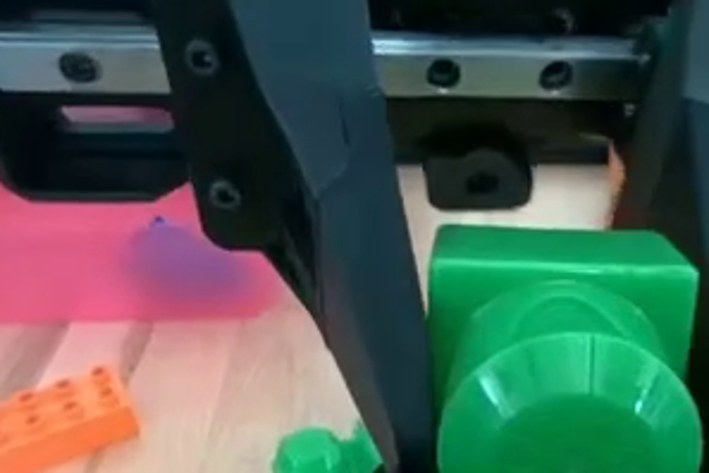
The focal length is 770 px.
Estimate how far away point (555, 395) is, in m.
0.072
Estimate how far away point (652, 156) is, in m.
0.120
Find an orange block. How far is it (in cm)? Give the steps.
Pixel: (65, 419)
Opposite edges: (39, 389), (66, 463)
Size in pixels = sqrt((66 - 39)^2 + (463 - 389)^2) = 79 px
Physical size: about 3.6 cm
Distance = focal length * physical size / size in pixels = 770 * 3.6 / 79 = 35.1 cm
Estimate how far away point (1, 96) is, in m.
0.134
